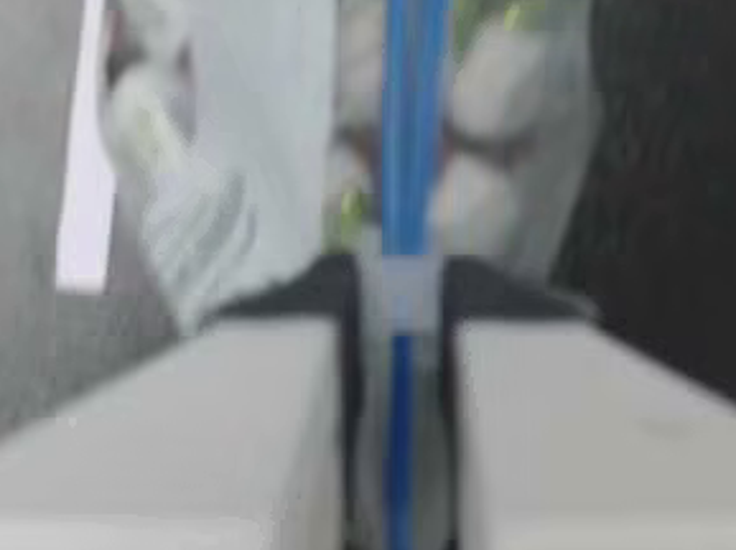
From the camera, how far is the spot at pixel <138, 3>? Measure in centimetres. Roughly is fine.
28cm

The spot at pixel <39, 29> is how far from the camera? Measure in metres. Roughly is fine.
0.30m

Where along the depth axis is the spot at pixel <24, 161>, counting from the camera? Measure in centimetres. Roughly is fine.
30cm

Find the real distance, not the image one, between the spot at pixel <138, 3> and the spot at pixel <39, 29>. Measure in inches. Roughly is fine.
1in

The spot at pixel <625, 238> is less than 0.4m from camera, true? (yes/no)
Yes

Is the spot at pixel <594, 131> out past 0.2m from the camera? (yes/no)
Yes

